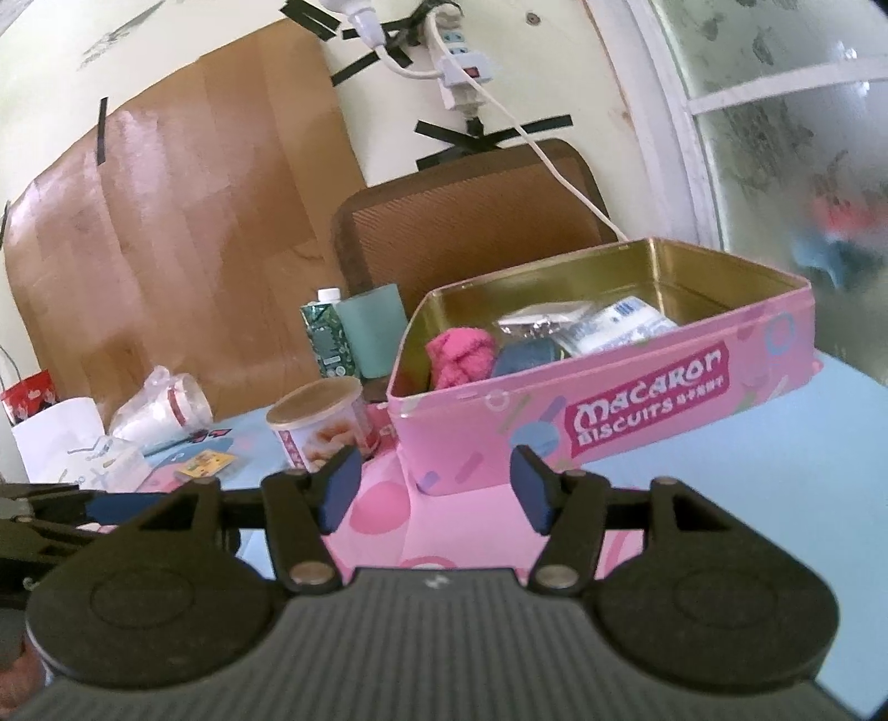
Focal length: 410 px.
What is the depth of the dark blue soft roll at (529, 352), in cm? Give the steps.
Real span ≈ 5.3 cm
Opposite edges: (495, 362), (559, 345)
Apparent span = √((559 - 495)² + (362 - 345)²) = 66 px
Distance from the camera = focal length · real span / apparent span = 410 · 5.3 / 66 = 32.9 cm
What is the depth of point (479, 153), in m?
0.481
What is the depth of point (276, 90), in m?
0.427
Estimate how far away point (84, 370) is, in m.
0.543
